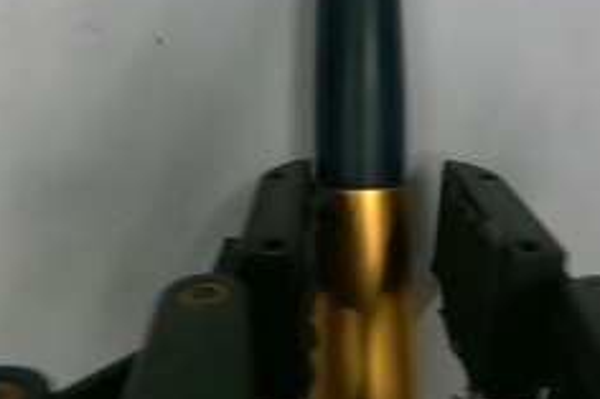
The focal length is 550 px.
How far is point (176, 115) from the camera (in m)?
0.111
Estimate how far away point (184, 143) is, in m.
0.112
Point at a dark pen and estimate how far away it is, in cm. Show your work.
Location: (359, 39)
Edges: (316, 165), (405, 165)
Span in the image = 405 - 316 = 89 px
Physical span ≈ 1.4 cm
Distance from the camera = focal length · physical span / span in the image = 550 · 1.4 / 89 = 8.7 cm
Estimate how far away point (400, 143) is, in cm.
8.7
